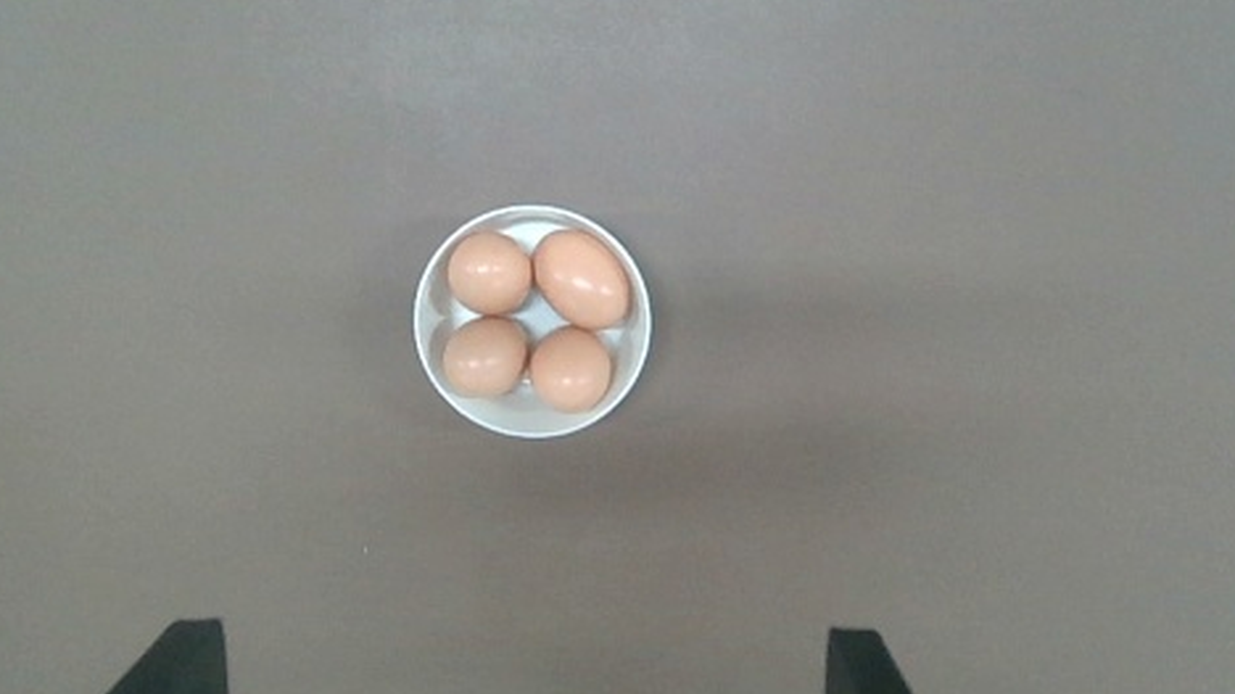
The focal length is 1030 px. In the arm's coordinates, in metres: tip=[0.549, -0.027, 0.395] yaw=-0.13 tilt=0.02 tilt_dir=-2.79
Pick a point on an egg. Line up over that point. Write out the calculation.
Egg: pixel (581, 278)
Going straight down, the gripper lands at: (589, 310)
Gap right in the image ≈ -0.003 m
Gap up in the image ≈ 0.017 m
Image right, in the arm's axes = (cos(yaw), sin(yaw)) = (cos(-0.13), sin(-0.13)) = (0.992, -0.130)
Image up, in the arm's axes = (-sin(yaw), cos(yaw)) = (0.130, 0.992)
Move = gap right * image right + gap up * image up = -0.003 * (0.992, -0.130) + 0.017 * (0.130, 0.992) = (-0.001, 0.017) m
Goal = tip + move = (0.549, -0.027) + (-0.001, 0.017) = (0.548, -0.010) m
Length of the move = sqrt((-0.001)^2 + 0.017^2) = 0.017 m
Lined up already (within 0.02 m)? 0.017 < 0.02, so yes
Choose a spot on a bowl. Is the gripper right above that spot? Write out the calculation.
Bowl: pixel (518, 415)
Going straight down, the gripper lands at: (589, 310)
Gap right in the image ≈ -0.037 m
Gap up in the image ≈ -0.055 m
Image right, in the arm's axes = (cos(yaw), sin(yaw)) = (cos(-0.13), sin(-0.13)) = (0.992, -0.130)
Image up, in the arm's axes = (-sin(yaw), cos(yaw)) = (0.130, 0.992)
Move = gap right * image right + gap up * image up = -0.037 * (0.992, -0.130) + (-0.055) * (0.130, 0.992) = (-0.044, -0.050) m
Goal = tip + move = (0.549, -0.027) + (-0.044, -0.050) = (0.505, -0.077) m
Length of the move = sqrt((-0.044)^2 + (-0.050)^2) = 0.067 m
Lined up (within 0.02 m)? 0.067 >= 0.02, so no
